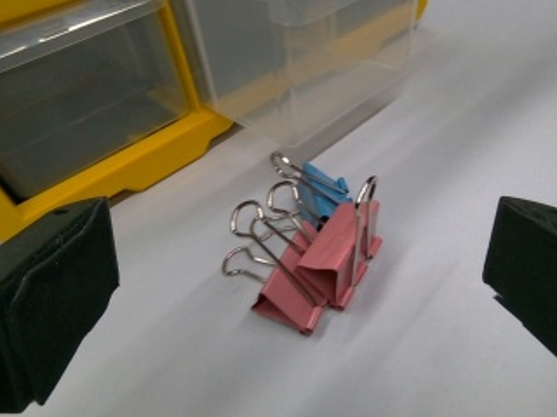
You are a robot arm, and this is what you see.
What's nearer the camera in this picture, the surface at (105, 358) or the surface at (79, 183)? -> The surface at (105, 358)
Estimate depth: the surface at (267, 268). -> 18.1 centimeters
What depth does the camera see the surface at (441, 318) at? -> 15.0 centimeters
